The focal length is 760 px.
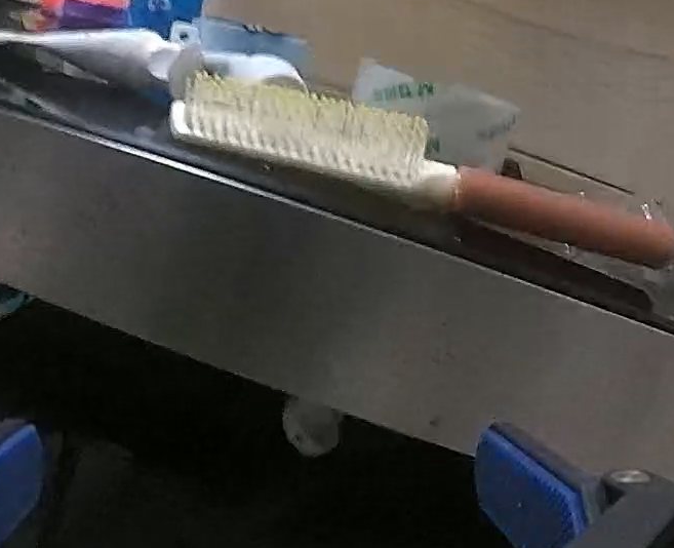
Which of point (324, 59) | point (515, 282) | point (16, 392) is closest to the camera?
point (515, 282)

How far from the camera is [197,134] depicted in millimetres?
290

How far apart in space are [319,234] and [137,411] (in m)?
0.206

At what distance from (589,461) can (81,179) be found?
0.225 meters

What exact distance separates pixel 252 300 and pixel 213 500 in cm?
15.7

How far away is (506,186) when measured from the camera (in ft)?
1.004

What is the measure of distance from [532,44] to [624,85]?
6.3 cm

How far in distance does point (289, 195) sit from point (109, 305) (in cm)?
8.6

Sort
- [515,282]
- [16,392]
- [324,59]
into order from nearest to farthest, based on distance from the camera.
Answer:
[515,282] < [16,392] < [324,59]

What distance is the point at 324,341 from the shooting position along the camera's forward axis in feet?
0.936

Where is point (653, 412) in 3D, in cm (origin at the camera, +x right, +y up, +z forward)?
(12.3, -5.3, 27.6)

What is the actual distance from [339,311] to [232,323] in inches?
1.62

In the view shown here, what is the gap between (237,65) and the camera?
346 mm

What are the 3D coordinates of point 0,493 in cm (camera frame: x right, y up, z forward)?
(-5.2, -3.5, 10.8)

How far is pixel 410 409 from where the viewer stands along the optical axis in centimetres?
28.9

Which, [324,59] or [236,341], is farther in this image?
[324,59]

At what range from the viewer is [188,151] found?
28.2cm

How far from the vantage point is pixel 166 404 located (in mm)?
437

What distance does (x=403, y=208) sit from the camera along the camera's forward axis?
29.5 cm

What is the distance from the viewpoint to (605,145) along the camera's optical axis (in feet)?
1.500

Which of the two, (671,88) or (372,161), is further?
(671,88)

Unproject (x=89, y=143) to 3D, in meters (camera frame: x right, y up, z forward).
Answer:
(-0.092, 0.049, 0.274)
